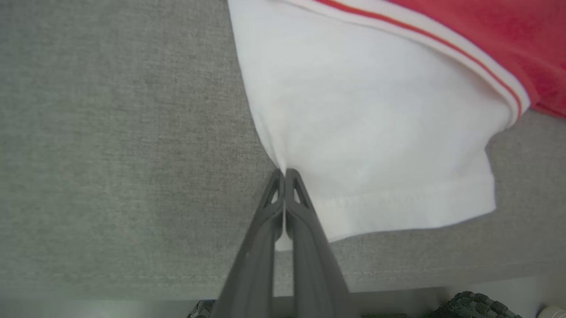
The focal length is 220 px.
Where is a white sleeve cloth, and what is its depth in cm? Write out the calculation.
Pixel: (380, 117)
Edges: (365, 27), (392, 230)
Size in pixels = √((392 - 365)² + (230 - 27)²) = 205 px
Physical size ≈ 9.9 cm
Distance = focal length · physical size / size in pixels = 220 · 9.9 / 205 = 10.6 cm
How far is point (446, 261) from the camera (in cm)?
11.9
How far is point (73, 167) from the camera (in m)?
0.084
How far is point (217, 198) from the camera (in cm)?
9.3
